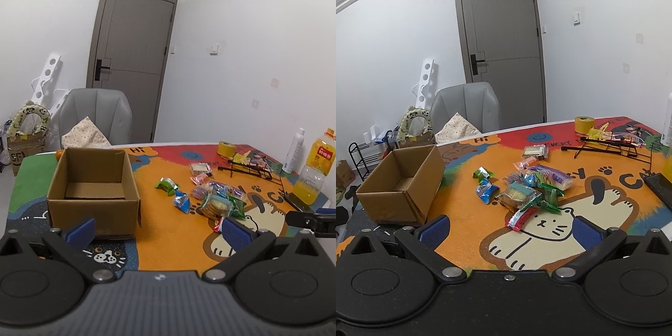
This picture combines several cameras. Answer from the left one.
How far back from the lens is the green packet near [167, 184]?
Answer:
Somewhere near 0.512 metres.
Give me the depth of the spot at [90, 164].
Answer:
0.459 metres from the camera.
Now find how far the blue packet near [182, 203] is from the green packet near [167, 184].
Answer:
approx 0.074 metres
